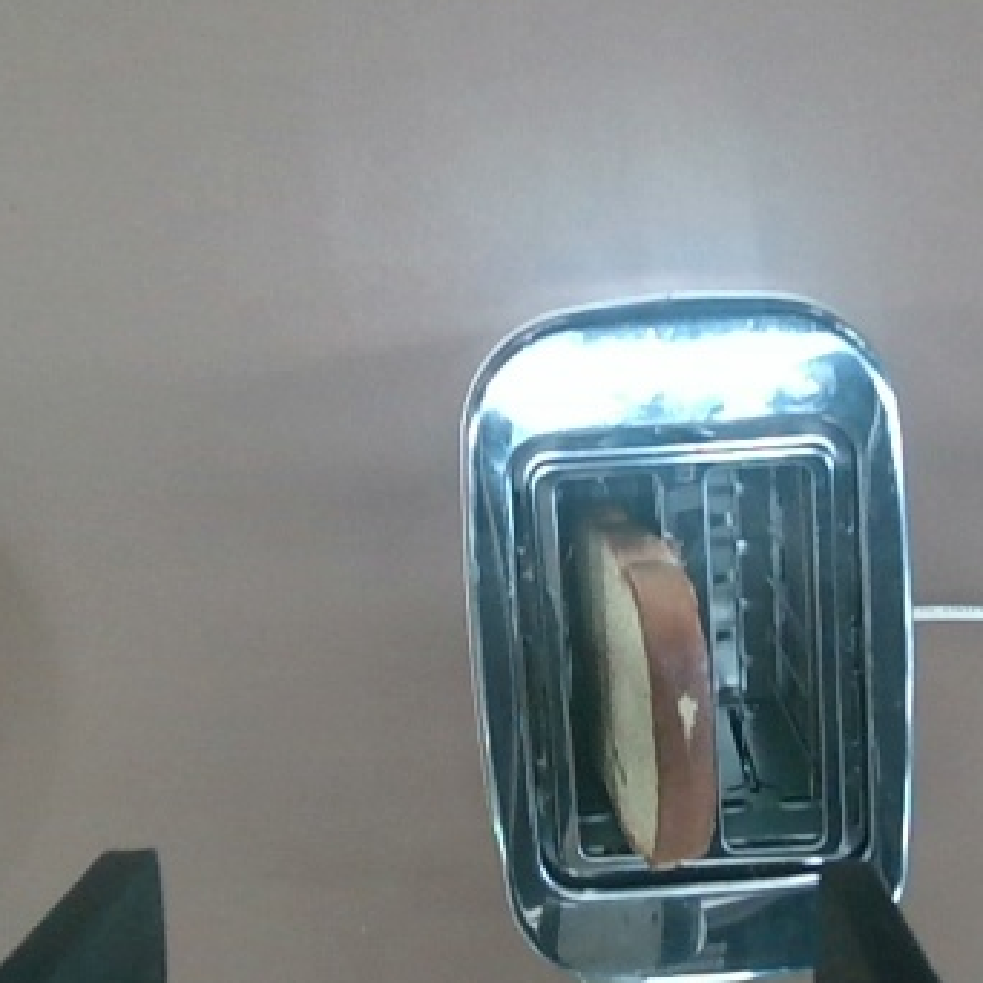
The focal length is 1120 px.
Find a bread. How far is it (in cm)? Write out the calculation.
Position in the image: (642, 616)
Edges: (633, 524), (672, 864)
Size in pixels = sqrt((672 - 633)^2 + (864 - 524)^2) = 342 px
Physical size ≈ 11.1 cm
Depth = focal length * physical size / size in pixels = 1120 * 11.1 / 342 = 36.4 cm
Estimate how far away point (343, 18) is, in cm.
53.8
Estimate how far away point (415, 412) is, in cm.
56.3
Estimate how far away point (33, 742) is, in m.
0.592
